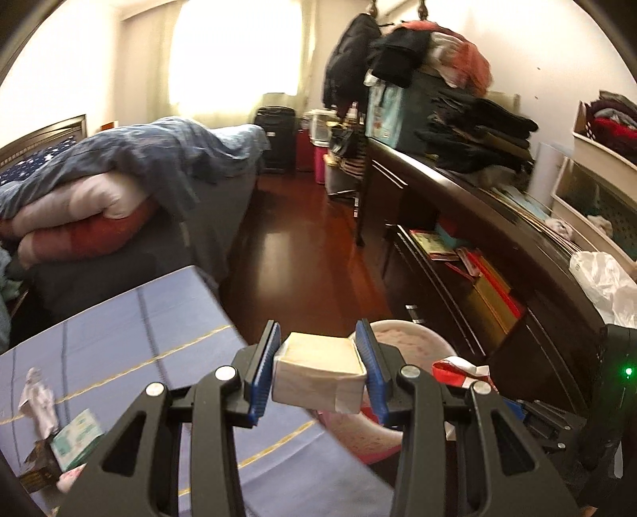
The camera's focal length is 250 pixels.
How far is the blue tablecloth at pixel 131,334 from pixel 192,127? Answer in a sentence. They're about 0.54 m apart.
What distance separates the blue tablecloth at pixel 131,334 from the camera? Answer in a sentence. I'd say 0.25 m.
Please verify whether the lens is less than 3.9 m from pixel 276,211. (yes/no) yes
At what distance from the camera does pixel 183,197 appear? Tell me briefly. Depth: 0.40 m.
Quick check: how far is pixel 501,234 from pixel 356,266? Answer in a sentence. That's roughly 0.92 m.
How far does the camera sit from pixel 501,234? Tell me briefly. Roughly 0.39 m from the viewpoint.
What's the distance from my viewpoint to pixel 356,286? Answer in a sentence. It's roughly 1.16 m from the lens.
